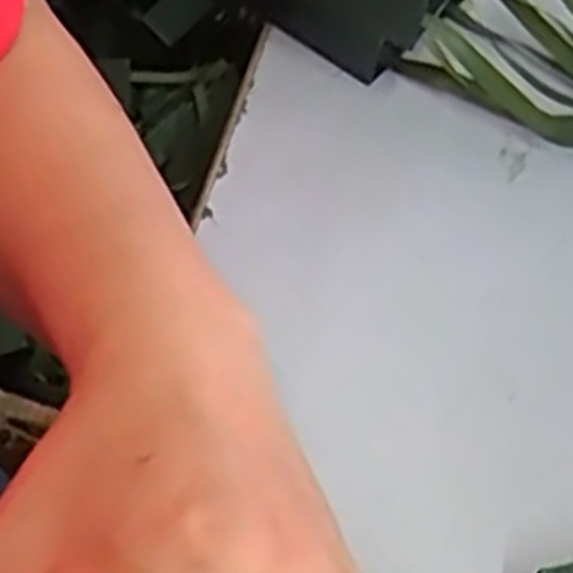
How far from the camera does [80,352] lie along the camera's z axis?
29.8cm

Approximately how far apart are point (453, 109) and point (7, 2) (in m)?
0.20

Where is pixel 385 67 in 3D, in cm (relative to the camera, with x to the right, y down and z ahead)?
(4.3, -9.5, 46.8)

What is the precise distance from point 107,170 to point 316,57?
154 mm

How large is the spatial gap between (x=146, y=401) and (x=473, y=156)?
0.24 meters

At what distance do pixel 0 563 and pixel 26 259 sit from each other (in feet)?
0.37

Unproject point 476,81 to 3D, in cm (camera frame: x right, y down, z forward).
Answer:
(8.1, -8.7, 45.5)

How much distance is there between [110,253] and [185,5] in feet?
2.31

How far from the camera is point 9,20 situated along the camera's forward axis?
360 mm

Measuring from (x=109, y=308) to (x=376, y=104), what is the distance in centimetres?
21.0

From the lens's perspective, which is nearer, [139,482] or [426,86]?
[139,482]

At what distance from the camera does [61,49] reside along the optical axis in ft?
1.30

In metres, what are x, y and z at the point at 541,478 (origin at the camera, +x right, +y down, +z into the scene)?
(0.110, 0.083, 0.461)

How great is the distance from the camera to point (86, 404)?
0.908 ft

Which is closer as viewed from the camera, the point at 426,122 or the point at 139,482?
the point at 139,482

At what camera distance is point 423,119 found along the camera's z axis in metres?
0.47

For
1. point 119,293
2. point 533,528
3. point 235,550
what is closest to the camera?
point 235,550

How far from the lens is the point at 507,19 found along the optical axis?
1.565 ft

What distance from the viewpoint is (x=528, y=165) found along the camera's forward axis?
0.47 meters

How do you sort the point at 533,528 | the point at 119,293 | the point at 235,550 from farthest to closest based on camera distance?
1. the point at 533,528
2. the point at 119,293
3. the point at 235,550

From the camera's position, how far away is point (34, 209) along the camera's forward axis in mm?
341

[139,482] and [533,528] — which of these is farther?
[533,528]

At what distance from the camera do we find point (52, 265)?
323 mm
